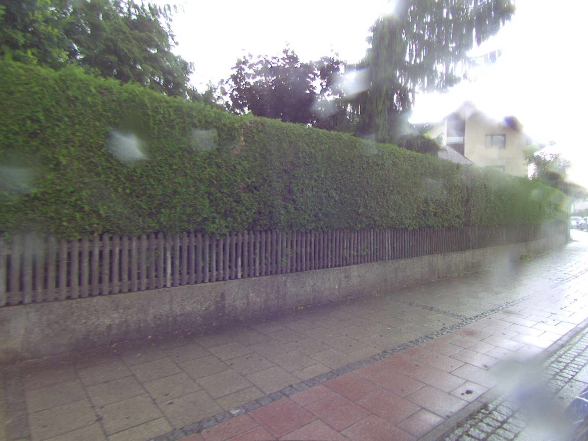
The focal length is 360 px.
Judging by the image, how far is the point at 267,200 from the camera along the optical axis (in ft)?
15.6

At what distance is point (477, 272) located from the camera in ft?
28.0

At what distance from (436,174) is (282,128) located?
3979 millimetres

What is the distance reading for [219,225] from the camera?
433 centimetres

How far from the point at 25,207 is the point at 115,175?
0.78 m

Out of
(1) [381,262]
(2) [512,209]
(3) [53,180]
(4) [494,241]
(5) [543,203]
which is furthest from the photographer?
(5) [543,203]

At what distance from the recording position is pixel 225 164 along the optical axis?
14.1 feet

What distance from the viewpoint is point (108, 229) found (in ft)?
12.1

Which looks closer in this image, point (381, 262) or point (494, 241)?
point (381, 262)

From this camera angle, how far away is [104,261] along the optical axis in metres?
3.60

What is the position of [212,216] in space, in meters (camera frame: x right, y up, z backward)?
(-0.97, 0.05, -4.34)

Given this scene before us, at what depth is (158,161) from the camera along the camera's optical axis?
3.86 meters

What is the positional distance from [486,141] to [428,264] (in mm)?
32586

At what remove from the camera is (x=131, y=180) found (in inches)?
145

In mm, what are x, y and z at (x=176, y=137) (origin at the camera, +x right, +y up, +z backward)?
(-1282, 870, -3962)

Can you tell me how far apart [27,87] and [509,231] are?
11.8 m

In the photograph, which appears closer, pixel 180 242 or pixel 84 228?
pixel 84 228

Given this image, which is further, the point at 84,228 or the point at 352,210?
the point at 352,210

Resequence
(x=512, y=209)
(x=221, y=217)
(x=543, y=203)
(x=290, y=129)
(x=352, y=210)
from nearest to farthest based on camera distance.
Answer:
(x=221, y=217), (x=290, y=129), (x=352, y=210), (x=512, y=209), (x=543, y=203)

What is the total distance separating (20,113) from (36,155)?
0.35 metres

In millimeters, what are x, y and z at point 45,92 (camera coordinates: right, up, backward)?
(-2195, 1085, -3218)

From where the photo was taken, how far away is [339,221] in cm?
569

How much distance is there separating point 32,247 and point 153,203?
1.11 metres
